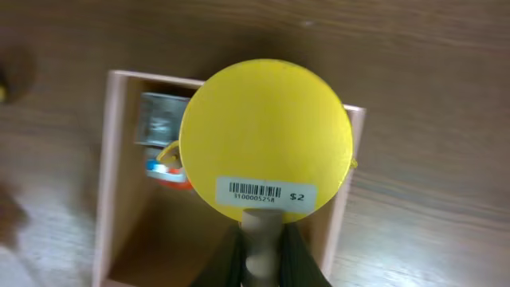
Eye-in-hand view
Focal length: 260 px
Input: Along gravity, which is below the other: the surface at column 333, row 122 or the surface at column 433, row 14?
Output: the surface at column 433, row 14
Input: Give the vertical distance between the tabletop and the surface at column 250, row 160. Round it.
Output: 21cm
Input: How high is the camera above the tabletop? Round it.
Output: 29cm
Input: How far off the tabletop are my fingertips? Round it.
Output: 20cm
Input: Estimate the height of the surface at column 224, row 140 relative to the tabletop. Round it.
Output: 21cm
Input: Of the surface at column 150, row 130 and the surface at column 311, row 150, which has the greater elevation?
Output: the surface at column 311, row 150
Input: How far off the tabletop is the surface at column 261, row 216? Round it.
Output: 21cm
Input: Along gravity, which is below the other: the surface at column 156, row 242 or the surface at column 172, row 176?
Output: the surface at column 156, row 242
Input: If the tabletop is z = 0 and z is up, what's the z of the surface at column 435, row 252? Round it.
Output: 0cm
